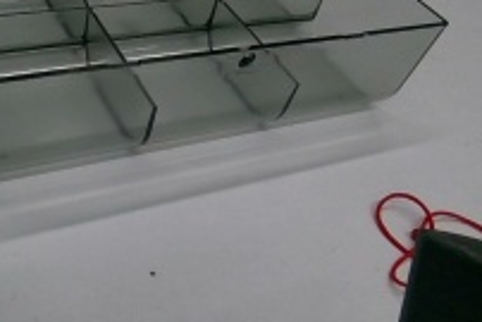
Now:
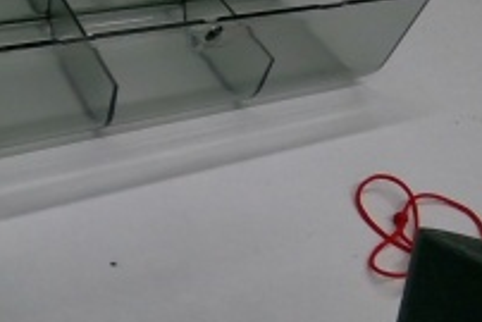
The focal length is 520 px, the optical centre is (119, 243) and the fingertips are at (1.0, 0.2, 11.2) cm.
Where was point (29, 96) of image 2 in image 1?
[71, 116]
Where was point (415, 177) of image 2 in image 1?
[431, 196]
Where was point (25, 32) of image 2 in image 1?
[61, 56]
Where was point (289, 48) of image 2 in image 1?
[311, 75]
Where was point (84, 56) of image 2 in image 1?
[124, 80]
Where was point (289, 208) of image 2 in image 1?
[314, 224]
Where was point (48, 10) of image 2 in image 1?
[85, 36]
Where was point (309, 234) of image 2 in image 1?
[332, 248]
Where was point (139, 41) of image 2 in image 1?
[175, 67]
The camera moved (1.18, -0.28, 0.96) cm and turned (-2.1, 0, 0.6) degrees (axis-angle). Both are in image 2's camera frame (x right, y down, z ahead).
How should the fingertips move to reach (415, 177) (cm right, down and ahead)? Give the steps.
Match in image 1: (431, 196)
Lens distortion: small
With the camera's turn undone = (431, 196) rotated by (2.1, 0, -0.6) degrees = (432, 173)
Shift in x = 432 − 415 = 17 px
Pixels from centre = 432 − 119 = 313 px
Depth = (focal length × move right − pixels from centre × move ahead) ÷ shift = (520 × 1.18 − 313 × 0.96) ÷ 17 = (613.6 − 300.48) ÷ 17 = 313.12 ÷ 17 = 18.4 cm
Right of the camera = (x − centre x) × depth ÷ focal length = (415 − 119) × 18.4 ÷ 520 = 10.5 cm
Down from the camera = (y − centre y) × depth ÷ focal length = (177 − 243) × 18.4 ÷ 520 = -2.3 cm
Offset = (right, down, depth) − fingertips = (10.5, -2.3, 18.4) − (1.0, 0.2, 11.2) = (9.5, -2.5, 7.2) cm
Is that point where the fingertips would close? no
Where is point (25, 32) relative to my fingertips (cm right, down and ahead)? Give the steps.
Match in image 1: (61, 56)
Lens distortion: small
With the camera's turn undone = (61, 56) rotated by (2.1, 0, -0.6) degrees = (58, 35)
Shift in x = 58 − 25 = 33 px
Pixels from centre = 58 − 119 = -61 px
Depth = (focal length × move right − pixels from centre × move ahead) ÷ shift = (520 × 1.18 − (-61) × 0.96) ÷ 33 = (613.6 − (-58.56)) ÷ 33 = 672.16 ÷ 33 = 20.4 cm
Right of the camera = (x − centre x) × depth ÷ focal length = (25 − 119) × 20.4 ÷ 520 = -3.7 cm
Down from the camera = (y − centre y) × depth ÷ focal length = (32 − 243) × 20.4 ÷ 520 = -8.3 cm
Offset = (right, down, depth) − fingertips = (-3.7, -8.3, 20.4) − (1.0, 0.2, 11.2) = (-4.7, -8.5, 9.2) cm
Is that point where the fingertips would close? no
